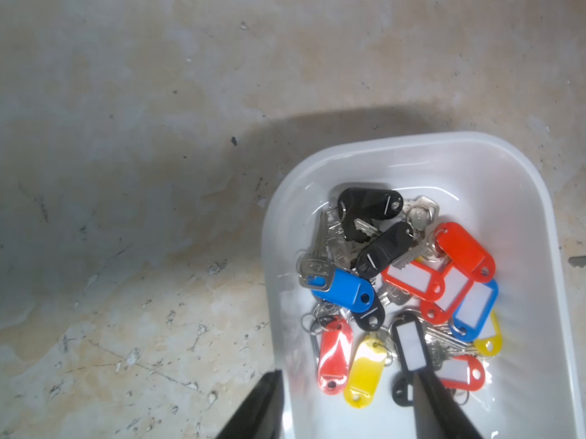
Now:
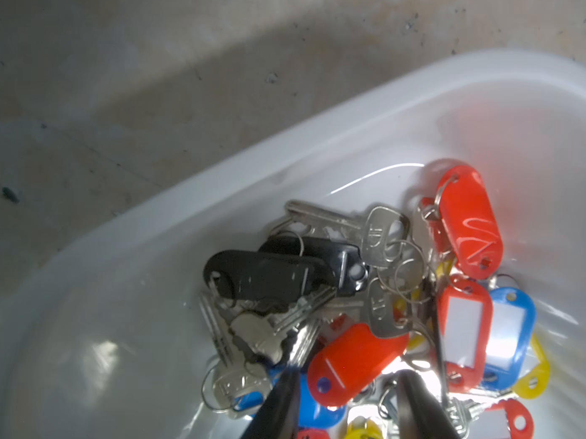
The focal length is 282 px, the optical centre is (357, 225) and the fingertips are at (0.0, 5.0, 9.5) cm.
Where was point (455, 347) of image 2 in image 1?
[446, 298]
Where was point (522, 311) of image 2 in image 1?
[490, 290]
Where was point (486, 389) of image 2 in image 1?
[457, 339]
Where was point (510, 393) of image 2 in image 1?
[472, 347]
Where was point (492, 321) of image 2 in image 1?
[470, 289]
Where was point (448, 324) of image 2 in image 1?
[446, 282]
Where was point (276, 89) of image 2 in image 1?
[375, 132]
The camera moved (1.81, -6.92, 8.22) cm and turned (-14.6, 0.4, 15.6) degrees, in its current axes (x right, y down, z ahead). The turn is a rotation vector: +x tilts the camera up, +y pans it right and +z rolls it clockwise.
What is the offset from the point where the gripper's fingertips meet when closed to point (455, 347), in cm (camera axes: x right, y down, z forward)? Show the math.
Match in image 1: (446, 298)
Lens distortion: small
Corrected for the turn = (446, 298) rotated by (14.6, -0.4, -15.6) degrees = (448, 200)
Shift in y = 200 - 347 = -147 px
Pixels from centre = 200 - 225 = -25 px
Depth = (focal length · move down - pixels from centre · move ahead) / shift = (282 · (-6.92) - (-25) · 8.22) / (-147) = (-1951.44 - (-205.5)) / (-147) = -1745.94 / (-147) = 11.9 cm
Right of the camera ≈ 4.1 cm
Down from the camera ≈ 4.8 cm
From the fingertips = (right, down, depth) - fingertips = (4.1, 4.8, 11.9) - (0.0, 5.0, 9.5) = (4.1, -0.2, 2.4) cm
Would the fingertips close on that exact spot? no
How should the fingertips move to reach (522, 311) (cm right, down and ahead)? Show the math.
Match in image 1: (490, 290)
Lens distortion: small
Corrected for the turn = (490, 290) rotated by (14.6, -0.4, -15.6) degrees = (489, 181)
Shift in y = 181 - 311 = -130 px
Pixels from centre = 181 - 225 = -44 px
Depth = (focal length · move down - pixels from centre · move ahead) / shift = (282 · (-6.92) - (-44) · 8.22) / (-130) = (-1951.44 - (-361.68)) / (-130) = -1589.76 / (-130) = 12.2 cm
Right of the camera ≈ 7.2 cm
Down from the camera ≈ 3.5 cm
From the fingertips = (right, down, depth) - fingertips = (7.2, 3.5, 12.2) - (0.0, 5.0, 9.5) = (7.2, -1.5, 2.7) cm
Would the fingertips close on that exact spot? no
